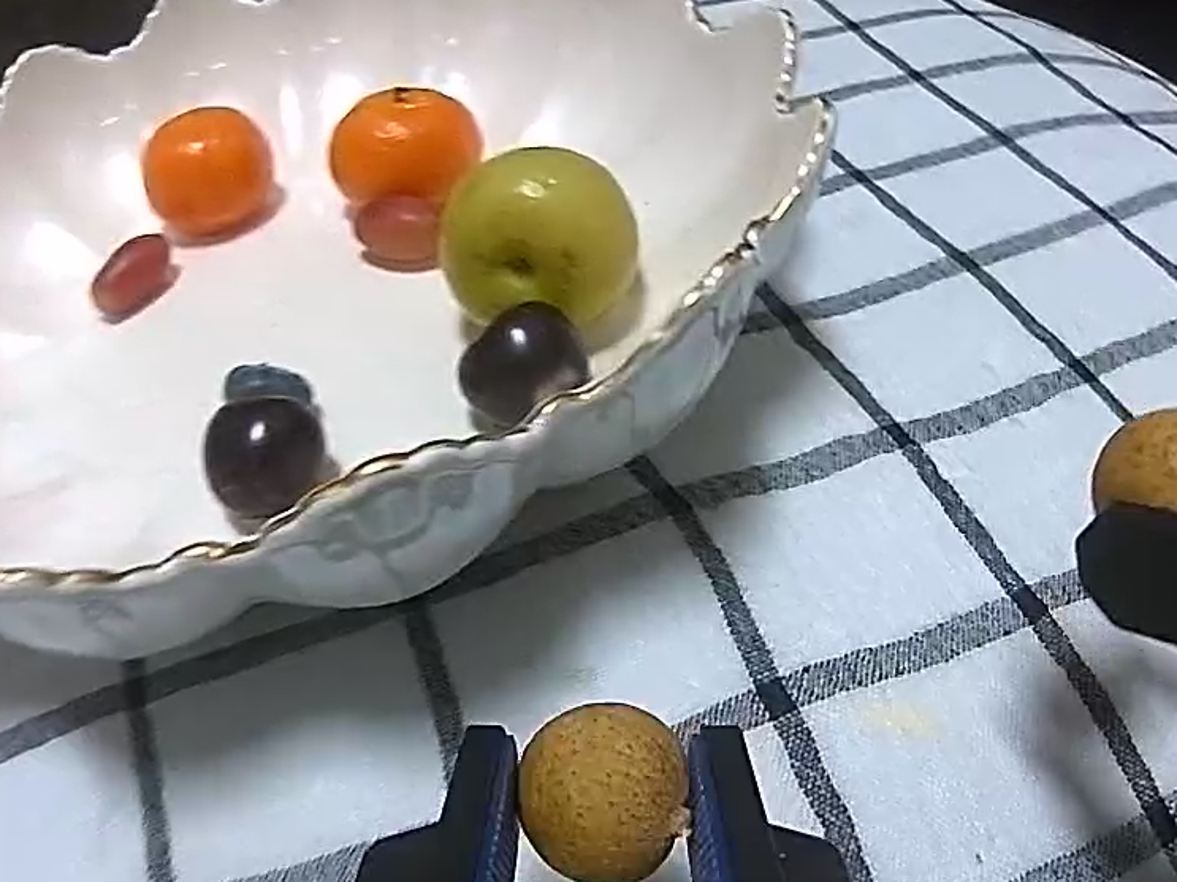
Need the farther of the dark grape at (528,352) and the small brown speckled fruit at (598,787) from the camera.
Farther: the dark grape

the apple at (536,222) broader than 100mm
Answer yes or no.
No.

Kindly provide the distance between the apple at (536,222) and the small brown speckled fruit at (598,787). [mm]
roughly 142mm

